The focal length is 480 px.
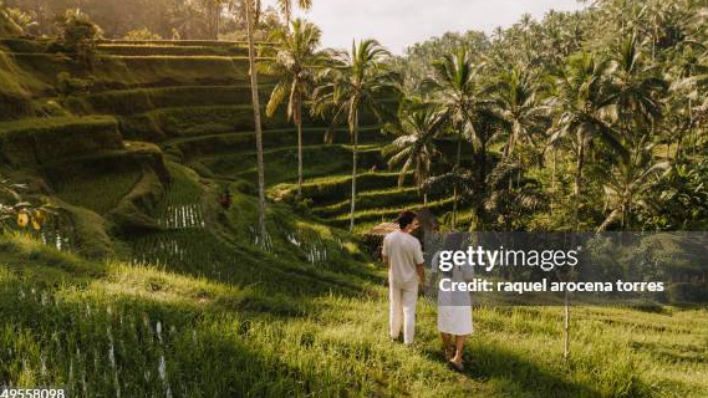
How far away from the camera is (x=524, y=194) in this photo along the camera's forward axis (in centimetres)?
2429

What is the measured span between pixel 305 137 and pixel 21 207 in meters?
42.1

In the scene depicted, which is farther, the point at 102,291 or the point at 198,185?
the point at 198,185

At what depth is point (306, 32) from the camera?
95.9ft

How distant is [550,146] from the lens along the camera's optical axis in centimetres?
2007

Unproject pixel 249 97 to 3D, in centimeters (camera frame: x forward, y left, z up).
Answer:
(4645, 1018, 988)

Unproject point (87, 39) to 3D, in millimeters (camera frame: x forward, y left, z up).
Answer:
(35202, 19637, 11794)

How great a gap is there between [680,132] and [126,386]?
51.1 metres

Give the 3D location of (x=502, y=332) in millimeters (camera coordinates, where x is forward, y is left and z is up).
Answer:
(8285, -2575, -2325)

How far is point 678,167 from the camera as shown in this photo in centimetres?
3524

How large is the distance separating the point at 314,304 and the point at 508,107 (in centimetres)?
2319

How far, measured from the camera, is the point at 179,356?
223 inches

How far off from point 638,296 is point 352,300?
84.6ft

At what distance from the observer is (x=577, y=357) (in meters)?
6.56

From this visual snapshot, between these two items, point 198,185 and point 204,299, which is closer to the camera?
point 204,299

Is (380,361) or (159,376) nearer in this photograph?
(159,376)

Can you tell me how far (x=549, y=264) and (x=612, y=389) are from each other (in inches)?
1039

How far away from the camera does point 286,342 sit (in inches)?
245

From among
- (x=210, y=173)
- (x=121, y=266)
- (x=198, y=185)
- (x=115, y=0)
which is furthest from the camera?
(x=115, y=0)

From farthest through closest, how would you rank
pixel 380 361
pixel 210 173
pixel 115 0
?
pixel 115 0, pixel 210 173, pixel 380 361

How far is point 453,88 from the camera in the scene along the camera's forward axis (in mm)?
24652

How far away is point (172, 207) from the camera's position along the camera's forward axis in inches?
890

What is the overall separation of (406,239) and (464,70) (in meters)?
19.5
